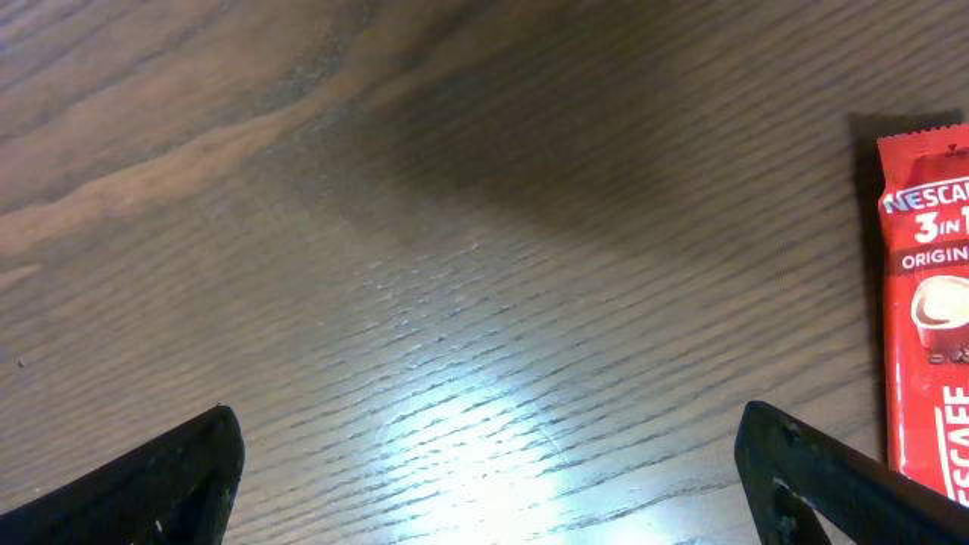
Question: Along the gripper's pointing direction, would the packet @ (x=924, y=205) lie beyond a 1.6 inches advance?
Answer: Yes

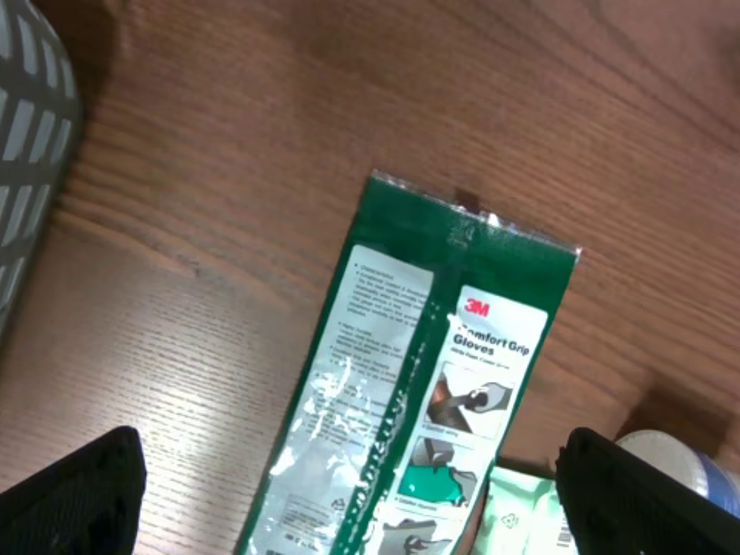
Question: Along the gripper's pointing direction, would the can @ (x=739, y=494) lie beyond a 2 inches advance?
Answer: Yes

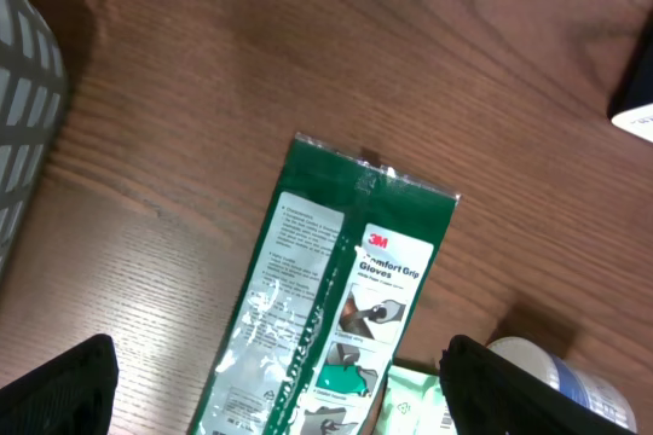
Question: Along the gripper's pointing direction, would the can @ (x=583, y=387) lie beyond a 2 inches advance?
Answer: Yes

